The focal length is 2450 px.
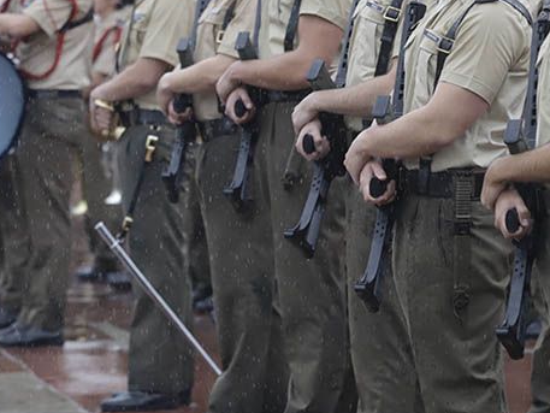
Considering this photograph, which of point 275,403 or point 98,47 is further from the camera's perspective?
point 98,47

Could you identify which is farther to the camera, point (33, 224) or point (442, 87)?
point (33, 224)

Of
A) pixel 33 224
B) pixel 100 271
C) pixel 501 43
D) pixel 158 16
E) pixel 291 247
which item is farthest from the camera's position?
pixel 100 271

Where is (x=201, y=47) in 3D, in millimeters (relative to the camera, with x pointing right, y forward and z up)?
(-314, 10524, 681)

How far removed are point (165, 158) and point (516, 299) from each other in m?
4.30

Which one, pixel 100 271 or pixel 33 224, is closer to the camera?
pixel 33 224

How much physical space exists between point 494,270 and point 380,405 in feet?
3.24

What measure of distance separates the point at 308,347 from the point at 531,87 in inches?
92.2

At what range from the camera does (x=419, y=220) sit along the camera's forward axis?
25.3ft

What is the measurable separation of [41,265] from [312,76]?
15.6ft

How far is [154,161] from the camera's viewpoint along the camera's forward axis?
1133cm

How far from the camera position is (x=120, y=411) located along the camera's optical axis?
11252 millimetres

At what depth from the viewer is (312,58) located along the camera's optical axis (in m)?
9.33

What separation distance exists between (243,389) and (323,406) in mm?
841

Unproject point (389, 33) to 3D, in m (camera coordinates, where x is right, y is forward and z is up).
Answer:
(0.40, 8.50, 0.60)

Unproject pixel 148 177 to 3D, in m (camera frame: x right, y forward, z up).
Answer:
(-0.58, 11.37, 0.13)

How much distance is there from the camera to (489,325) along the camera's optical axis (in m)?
7.73

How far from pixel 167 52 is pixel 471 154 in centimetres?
395

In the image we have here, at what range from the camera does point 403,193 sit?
7.80 meters

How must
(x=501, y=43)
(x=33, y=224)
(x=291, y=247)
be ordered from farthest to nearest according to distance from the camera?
1. (x=33, y=224)
2. (x=291, y=247)
3. (x=501, y=43)

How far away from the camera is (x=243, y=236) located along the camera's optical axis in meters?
9.91

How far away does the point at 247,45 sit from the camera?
374 inches

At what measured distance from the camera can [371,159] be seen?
767 cm
